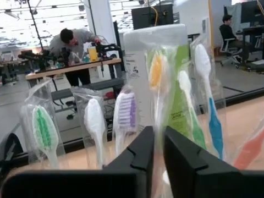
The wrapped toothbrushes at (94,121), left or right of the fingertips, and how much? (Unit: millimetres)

Left: 46 mm.

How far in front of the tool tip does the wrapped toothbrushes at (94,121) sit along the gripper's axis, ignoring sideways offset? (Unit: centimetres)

3.1 cm.

